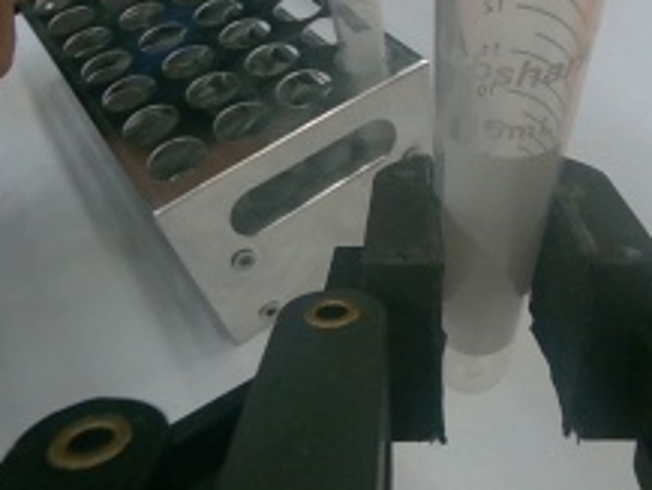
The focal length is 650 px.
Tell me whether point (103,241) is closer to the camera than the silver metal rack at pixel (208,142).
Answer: No.
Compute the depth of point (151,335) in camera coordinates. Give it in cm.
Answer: ~26.7 centimeters.
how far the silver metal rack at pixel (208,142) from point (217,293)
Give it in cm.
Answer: ~5.2 centimeters.
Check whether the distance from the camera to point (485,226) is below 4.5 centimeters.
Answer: No.
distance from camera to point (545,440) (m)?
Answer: ~0.197 meters.
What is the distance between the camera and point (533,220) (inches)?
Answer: ~3.3 inches.
